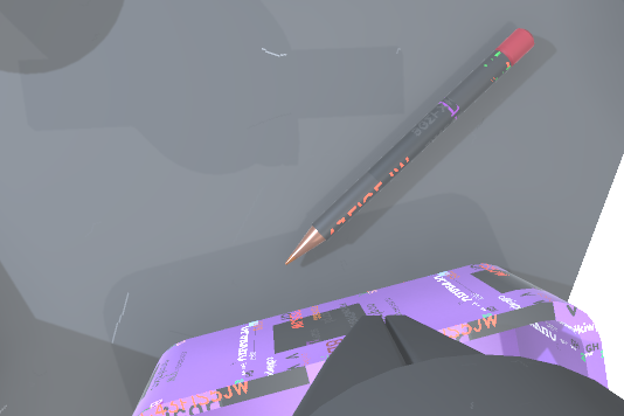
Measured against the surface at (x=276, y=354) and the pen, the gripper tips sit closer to the surface at (x=276, y=354).
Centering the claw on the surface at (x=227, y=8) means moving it 44 mm left and 78 mm up.
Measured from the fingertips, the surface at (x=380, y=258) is 70 mm away.
